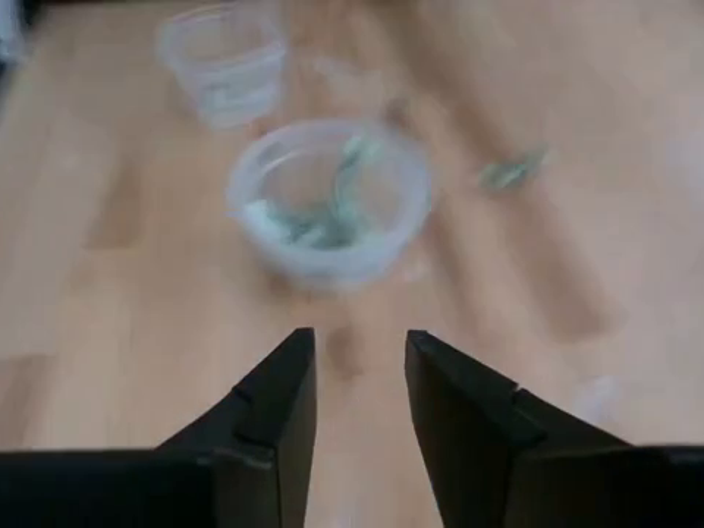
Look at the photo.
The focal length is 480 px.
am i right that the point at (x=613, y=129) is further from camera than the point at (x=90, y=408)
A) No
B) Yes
B
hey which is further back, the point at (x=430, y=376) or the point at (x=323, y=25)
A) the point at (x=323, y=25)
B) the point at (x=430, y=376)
A
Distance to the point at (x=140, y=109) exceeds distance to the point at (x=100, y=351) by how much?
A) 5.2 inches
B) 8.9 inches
A
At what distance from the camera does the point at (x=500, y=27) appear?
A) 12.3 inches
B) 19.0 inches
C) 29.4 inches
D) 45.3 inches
B
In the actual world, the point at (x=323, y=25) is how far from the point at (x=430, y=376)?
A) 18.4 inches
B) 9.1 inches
A
